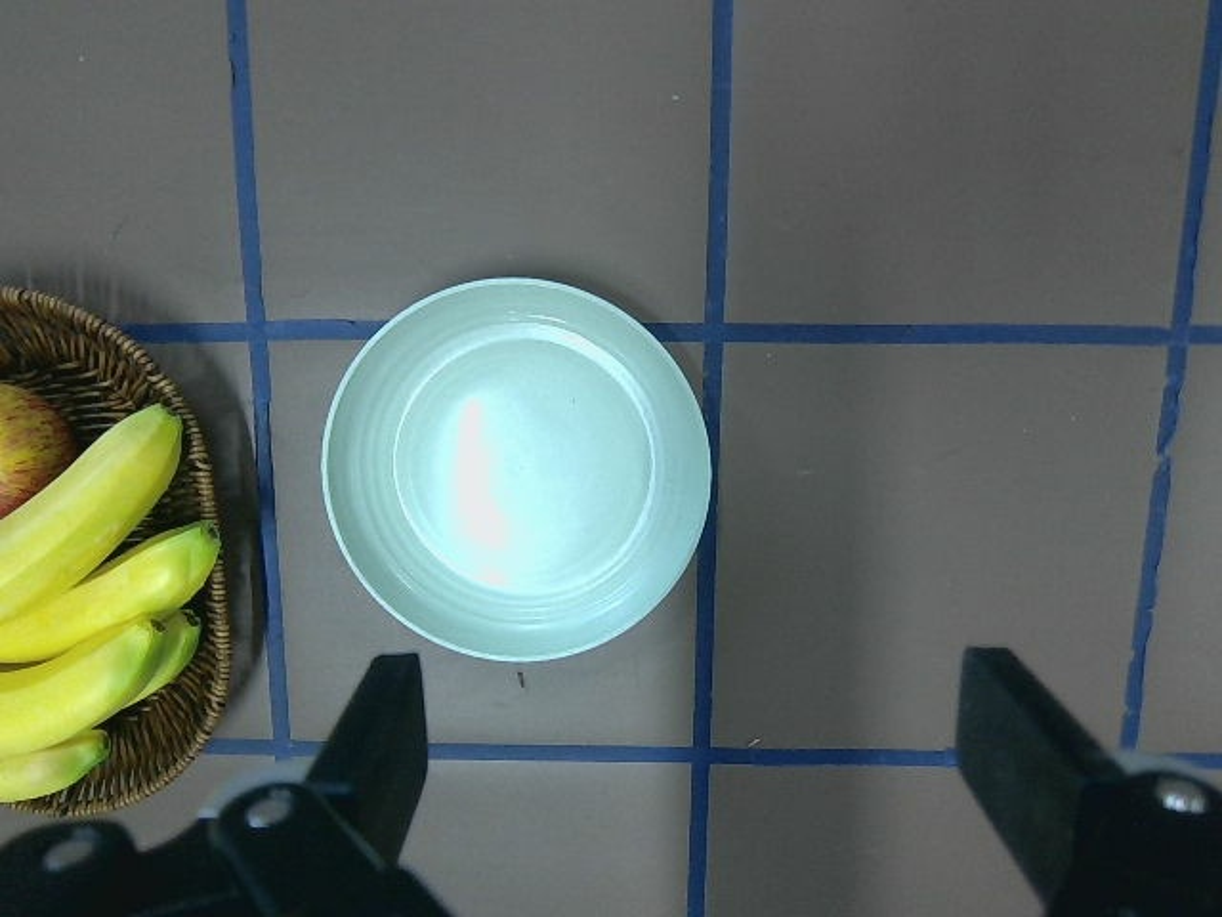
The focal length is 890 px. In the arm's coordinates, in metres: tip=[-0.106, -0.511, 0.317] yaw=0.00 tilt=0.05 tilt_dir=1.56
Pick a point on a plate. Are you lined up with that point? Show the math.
Plate: pixel (516, 440)
Spot straight below the gripper: (662, 439)
Offset right in the picture ≈ -0.076 m
Offset up in the picture ≈ 0.000 m
Picture right, in the arm's axes = (cos(yaw), sin(yaw)) = (cos(0.00), sin(0.00)) = (1.000, 0.000)
Picture up, in the arm's axes = (-sin(yaw), cos(yaw)) = (0.000, 1.000)
Move = offset right × picture right + offset up × picture up = -0.076 × (1.000, 0.000) + 0.000 × (0.000, 1.000) = (-0.076, 0.000) m
Target = tip + move = (-0.106, -0.511) + (-0.076, 0.000) = (-0.182, -0.511) m
Distance to move = √((-0.076)² + 0.000²) = 0.076 m
Lined up (within 0.02 m)? 0.076 ≥ 0.02, so no
